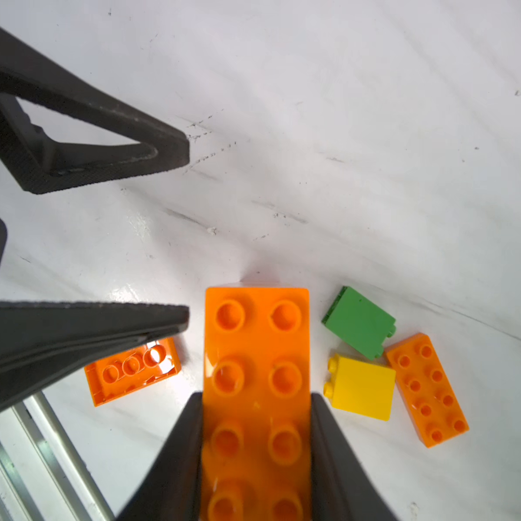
Homework: in the wrist camera image, how far above or below the gripper axis is the long orange brick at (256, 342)? (in centimetres) Count down as positive.
-2.9
